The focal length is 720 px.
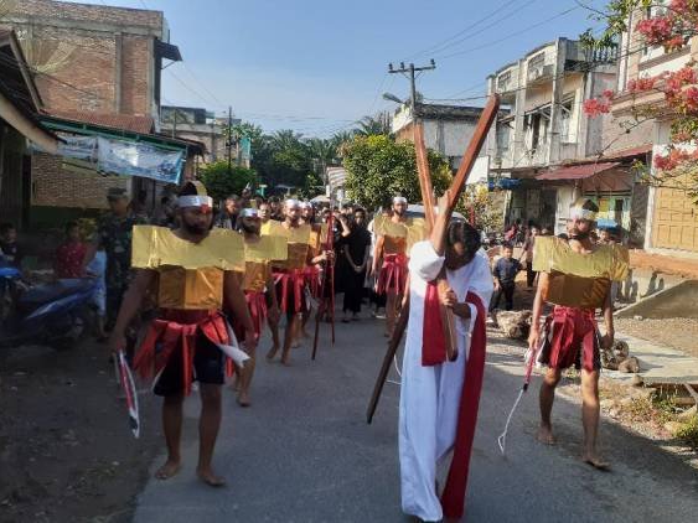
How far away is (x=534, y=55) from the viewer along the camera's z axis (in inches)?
1053

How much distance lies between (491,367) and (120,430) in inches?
175

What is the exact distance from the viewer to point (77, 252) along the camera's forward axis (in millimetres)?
8465

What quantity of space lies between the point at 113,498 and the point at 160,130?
3291cm

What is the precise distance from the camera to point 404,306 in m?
4.36

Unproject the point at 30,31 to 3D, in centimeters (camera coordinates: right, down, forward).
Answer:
(-1257, -909, 2895)

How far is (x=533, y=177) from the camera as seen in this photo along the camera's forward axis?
25724mm

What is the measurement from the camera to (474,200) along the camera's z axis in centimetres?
2373

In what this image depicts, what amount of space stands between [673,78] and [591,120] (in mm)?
17811

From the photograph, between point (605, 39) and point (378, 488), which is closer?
point (378, 488)

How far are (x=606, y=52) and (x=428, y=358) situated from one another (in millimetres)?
22339

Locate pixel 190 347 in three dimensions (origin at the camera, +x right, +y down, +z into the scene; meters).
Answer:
(-0.94, 0.51, 4.29)

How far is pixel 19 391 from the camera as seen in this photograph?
6.38 m

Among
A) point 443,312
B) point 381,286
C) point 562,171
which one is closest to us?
point 443,312

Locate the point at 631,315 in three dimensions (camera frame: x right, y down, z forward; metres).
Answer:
(5.00, 0.95, 12.44)

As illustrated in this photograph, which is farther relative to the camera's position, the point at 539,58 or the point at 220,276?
the point at 539,58

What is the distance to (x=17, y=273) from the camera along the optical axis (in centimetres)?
775

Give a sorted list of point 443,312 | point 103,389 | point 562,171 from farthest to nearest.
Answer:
point 562,171, point 103,389, point 443,312

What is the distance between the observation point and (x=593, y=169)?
20.2 m

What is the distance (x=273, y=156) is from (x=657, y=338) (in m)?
66.9

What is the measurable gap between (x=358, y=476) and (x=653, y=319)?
942cm

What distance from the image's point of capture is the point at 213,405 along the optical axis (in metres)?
4.39

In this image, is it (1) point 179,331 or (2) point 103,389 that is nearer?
(1) point 179,331
